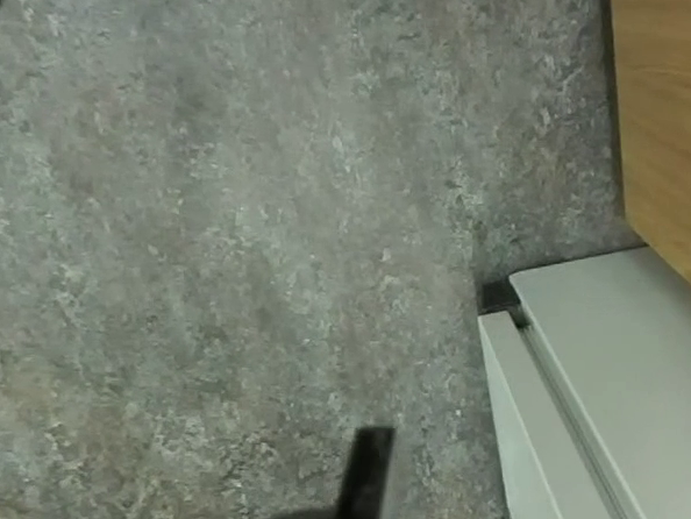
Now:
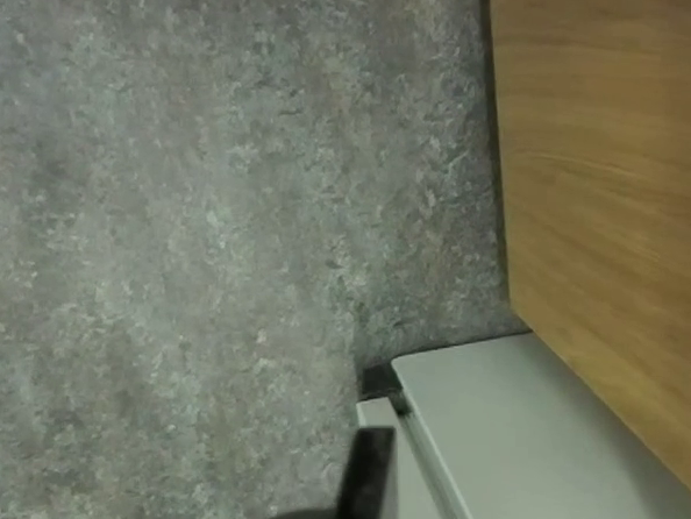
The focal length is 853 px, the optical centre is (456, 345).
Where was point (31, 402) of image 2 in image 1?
[183, 318]
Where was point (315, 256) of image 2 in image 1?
[435, 177]
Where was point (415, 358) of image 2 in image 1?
[532, 274]
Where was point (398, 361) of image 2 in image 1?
[515, 276]
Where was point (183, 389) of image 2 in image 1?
[315, 305]
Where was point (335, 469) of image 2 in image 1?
[456, 380]
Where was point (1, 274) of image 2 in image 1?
[152, 202]
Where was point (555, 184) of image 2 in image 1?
[672, 98]
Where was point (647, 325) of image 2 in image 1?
out of view
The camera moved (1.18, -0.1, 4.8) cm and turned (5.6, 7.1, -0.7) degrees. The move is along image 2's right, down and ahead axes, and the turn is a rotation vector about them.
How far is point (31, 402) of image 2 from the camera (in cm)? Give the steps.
Match in image 1: (183, 318)
Lens distortion: small
Without the rotation = (183, 318) rotated by (-5.6, -7.1, 0.7) degrees = (60, 398)
Disparity in x = 60 - 31 = 29 px
Pixels from centre = 60 - 456 = -396 px
Depth = (focal length · move right - pixels from centre · move ahead) / disparity = (853 · 1.18 - (-396) · 4.8) / 29 = (1006.54 - (-1900.8)) / 29 = 2907.34 / 29 = 100.3 cm
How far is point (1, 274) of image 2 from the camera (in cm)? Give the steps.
Match in image 1: (152, 202)
Lens distortion: small
Without the rotation = (152, 202) rotated by (-5.6, -7.1, 0.7) degrees = (33, 277)
Disparity in x = 33 - 1 = 32 px
Pixels from centre = 33 - 456 = -423 px
Depth = (focal length · move right - pixels from centre · move ahead) / disparity = (853 · 1.18 - (-423) · 4.8) / 32 = (1006.54 - (-2030.4)) / 32 = 3036.94 / 32 = 94.9 cm
